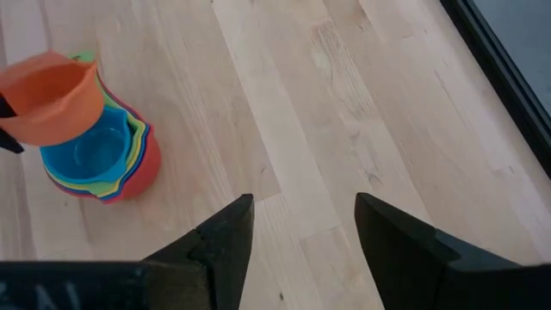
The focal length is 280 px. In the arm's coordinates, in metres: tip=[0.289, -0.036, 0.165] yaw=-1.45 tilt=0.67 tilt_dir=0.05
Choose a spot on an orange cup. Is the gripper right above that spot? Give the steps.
Orange cup: pixel (50, 90)
Spot straight below the gripper: (277, 229)
Offset right in the picture ≈ -0.148 m
Offset up in the picture ≈ 0.074 m
Picture right, in the arm's axes = (cos(yaw), sin(yaw)) = (cos(-1.45), sin(-1.45)) = (0.121, -0.993)
Picture up, in the arm's axes = (-sin(yaw), cos(yaw)) = (0.993, 0.121)
Move = offset right × picture right + offset up × picture up = -0.148 × (0.121, -0.993) + 0.074 × (0.993, 0.121) = (0.056, 0.156) m
New position = tip + move = (0.289, -0.036) + (0.056, 0.156) = (0.345, 0.120) m
Distance to move = √(0.056² + 0.156²) = 0.166 m
Lined up (within 0.02 m)? 0.166 ≥ 0.02, so no
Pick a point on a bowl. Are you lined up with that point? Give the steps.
Bowl: pixel (84, 160)
Spot straight below the gripper: (277, 229)
Offset right in the picture ≈ -0.166 m
Offset up in the picture ≈ 0.051 m
Picture right, in the arm's axes = (cos(yaw), sin(yaw)) = (cos(-1.45), sin(-1.45)) = (0.121, -0.993)
Picture up, in the arm's axes = (-sin(yaw), cos(yaw)) = (0.993, 0.121)
Move = offset right × picture right + offset up × picture up = -0.166 × (0.121, -0.993) + 0.051 × (0.993, 0.121) = (0.031, 0.171) m
New position = tip + move = (0.289, -0.036) + (0.031, 0.171) = (0.320, 0.135) m
Distance to move = √(0.031² + 0.171²) = 0.174 m
Lined up (within 0.02 m)? 0.174 ≥ 0.02, so no
